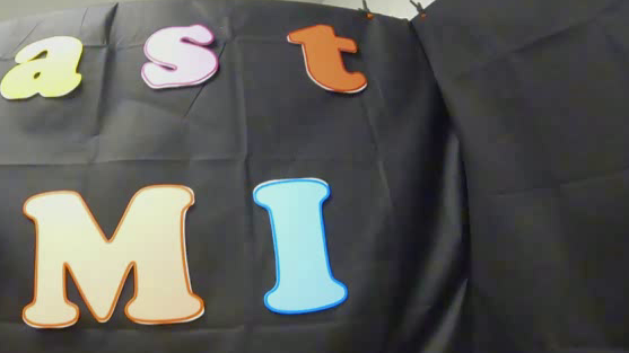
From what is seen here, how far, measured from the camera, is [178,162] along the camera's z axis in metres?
0.75

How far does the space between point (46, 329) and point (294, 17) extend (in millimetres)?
1161

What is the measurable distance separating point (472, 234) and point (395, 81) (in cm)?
52.7

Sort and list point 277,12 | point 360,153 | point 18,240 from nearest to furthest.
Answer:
point 18,240 < point 360,153 < point 277,12

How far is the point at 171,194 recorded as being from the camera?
71.0cm

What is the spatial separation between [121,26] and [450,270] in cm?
116.2

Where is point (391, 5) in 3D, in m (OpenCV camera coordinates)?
(0.436, -0.950, 1.562)

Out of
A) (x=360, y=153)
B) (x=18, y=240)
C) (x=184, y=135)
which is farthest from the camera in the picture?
(x=360, y=153)

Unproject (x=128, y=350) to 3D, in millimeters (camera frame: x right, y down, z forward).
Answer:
(-344, 376, 545)

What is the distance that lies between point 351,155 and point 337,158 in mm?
42

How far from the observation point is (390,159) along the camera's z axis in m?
0.92

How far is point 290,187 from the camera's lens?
0.80 meters

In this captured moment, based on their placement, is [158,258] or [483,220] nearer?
[158,258]

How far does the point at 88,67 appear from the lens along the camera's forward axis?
2.511 feet

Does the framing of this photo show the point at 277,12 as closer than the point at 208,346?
No

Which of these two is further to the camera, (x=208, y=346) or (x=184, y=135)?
(x=184, y=135)

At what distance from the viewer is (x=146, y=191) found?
2.272 feet

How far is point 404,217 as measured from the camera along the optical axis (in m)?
0.86

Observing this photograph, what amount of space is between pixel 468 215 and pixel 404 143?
281 millimetres

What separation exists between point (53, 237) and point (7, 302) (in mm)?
190

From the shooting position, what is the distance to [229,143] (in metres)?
0.81

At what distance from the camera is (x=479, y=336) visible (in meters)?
0.81

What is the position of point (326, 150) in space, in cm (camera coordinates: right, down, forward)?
(3.2, -7.1, 87.1)
